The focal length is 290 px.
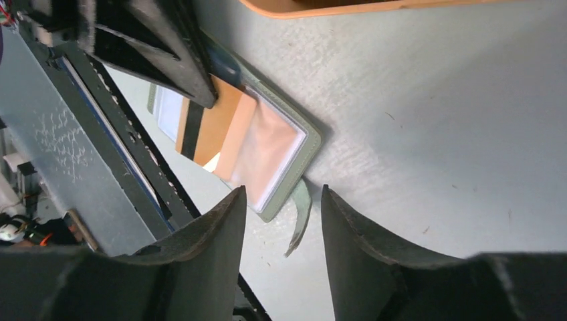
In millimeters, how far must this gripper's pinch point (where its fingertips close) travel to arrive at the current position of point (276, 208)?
82

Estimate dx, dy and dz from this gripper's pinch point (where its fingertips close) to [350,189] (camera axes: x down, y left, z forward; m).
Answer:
(0.002, -0.043, 0.035)

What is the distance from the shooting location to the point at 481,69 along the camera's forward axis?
0.399ft

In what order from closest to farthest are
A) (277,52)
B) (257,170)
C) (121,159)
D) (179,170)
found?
(277,52) < (257,170) < (179,170) < (121,159)

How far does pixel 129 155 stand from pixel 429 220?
0.33 m

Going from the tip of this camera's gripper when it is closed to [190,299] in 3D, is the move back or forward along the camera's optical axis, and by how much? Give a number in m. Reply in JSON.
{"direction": "back", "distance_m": 0.090}

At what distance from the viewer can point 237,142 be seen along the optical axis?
8.44 inches

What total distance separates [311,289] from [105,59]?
232mm

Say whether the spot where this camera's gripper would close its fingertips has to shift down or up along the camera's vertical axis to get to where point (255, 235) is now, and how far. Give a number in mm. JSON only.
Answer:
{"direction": "down", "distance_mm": 52}

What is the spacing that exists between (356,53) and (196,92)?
4.26 inches

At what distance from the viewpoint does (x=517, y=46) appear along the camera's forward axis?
4.42 inches

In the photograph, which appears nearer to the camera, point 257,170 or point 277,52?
point 277,52

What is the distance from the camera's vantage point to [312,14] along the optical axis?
11.5 centimetres

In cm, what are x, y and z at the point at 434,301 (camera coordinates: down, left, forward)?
(2.1, -2.2, 4.3)

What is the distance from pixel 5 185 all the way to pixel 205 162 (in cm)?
92.7

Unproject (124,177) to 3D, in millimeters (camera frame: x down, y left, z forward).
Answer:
(22, 211, 373)

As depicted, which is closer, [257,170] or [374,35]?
[374,35]

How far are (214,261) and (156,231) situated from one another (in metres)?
0.34

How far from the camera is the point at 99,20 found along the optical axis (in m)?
0.17

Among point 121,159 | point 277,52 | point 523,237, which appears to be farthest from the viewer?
point 121,159

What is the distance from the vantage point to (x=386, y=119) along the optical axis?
0.15m

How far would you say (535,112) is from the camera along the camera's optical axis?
0.384 ft

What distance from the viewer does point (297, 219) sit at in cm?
22.3

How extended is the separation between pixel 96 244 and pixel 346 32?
2.168ft

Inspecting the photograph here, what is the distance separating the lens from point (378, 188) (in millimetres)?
172

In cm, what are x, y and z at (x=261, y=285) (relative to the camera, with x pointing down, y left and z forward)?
(12.8, 2.5, 29.4)

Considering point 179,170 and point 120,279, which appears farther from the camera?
point 179,170
